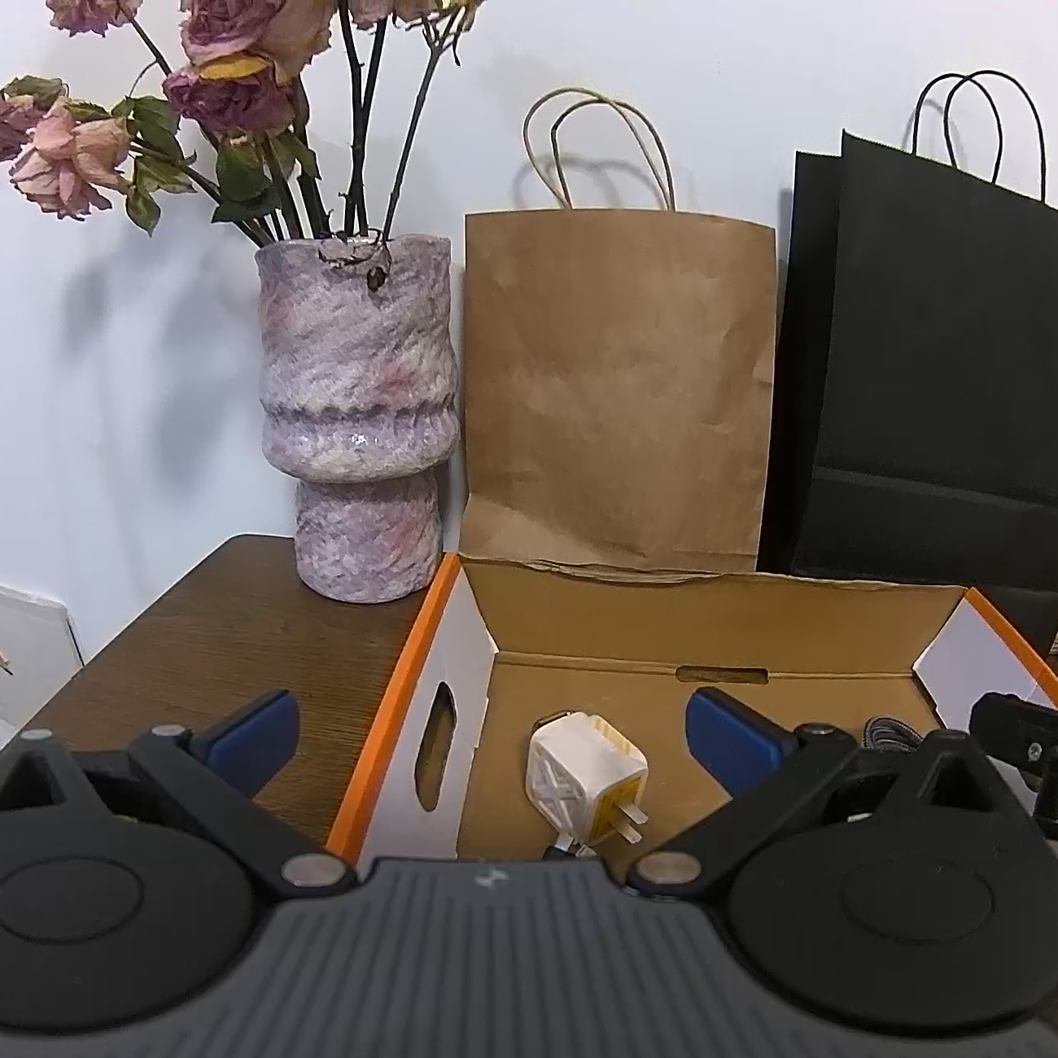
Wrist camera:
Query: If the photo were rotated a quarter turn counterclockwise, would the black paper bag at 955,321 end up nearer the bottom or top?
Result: top
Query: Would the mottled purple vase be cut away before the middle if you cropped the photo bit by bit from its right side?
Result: no
